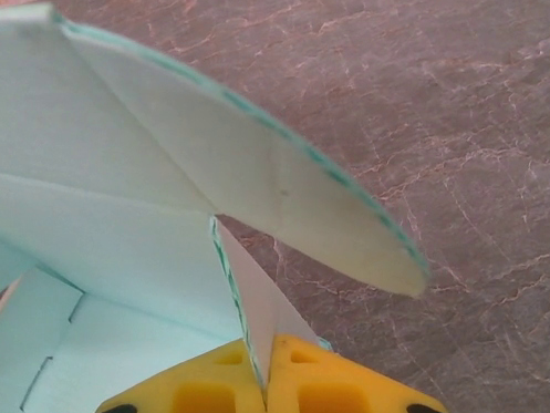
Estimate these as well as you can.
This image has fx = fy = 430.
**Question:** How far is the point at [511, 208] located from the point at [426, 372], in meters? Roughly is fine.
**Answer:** about 0.09 m

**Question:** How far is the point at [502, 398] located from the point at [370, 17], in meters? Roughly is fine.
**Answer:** about 0.25 m

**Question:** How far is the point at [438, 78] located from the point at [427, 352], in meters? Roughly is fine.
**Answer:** about 0.16 m

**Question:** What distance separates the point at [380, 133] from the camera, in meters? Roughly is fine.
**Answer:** about 0.25 m

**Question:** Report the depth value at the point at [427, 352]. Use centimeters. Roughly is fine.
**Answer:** about 18 cm

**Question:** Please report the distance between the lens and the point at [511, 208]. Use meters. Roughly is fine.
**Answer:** about 0.21 m

